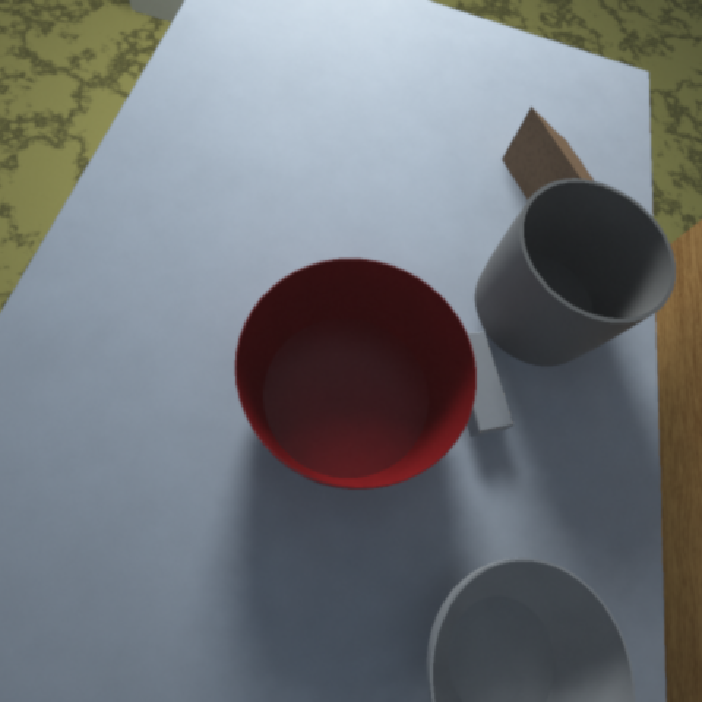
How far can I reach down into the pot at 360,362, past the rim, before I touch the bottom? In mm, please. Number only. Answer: 69
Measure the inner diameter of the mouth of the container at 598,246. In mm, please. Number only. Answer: 115
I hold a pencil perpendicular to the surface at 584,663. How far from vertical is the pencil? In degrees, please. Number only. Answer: 53
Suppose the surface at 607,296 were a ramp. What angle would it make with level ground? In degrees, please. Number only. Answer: 87
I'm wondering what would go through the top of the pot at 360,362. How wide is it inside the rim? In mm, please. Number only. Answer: 155
